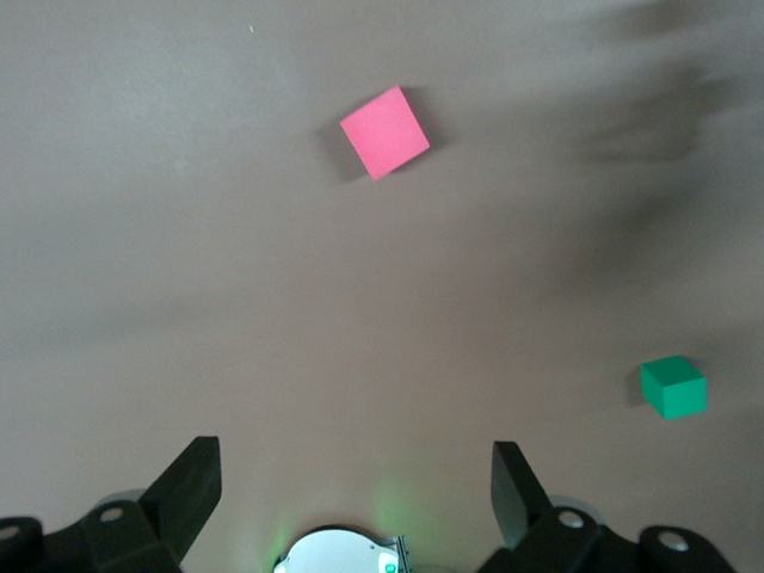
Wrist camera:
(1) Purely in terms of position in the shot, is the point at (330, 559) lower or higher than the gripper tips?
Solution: lower
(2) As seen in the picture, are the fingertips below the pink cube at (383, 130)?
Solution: yes
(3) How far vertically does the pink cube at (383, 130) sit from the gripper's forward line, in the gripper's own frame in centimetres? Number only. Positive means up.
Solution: 18.1
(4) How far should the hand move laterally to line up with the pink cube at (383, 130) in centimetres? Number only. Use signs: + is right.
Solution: 0.8
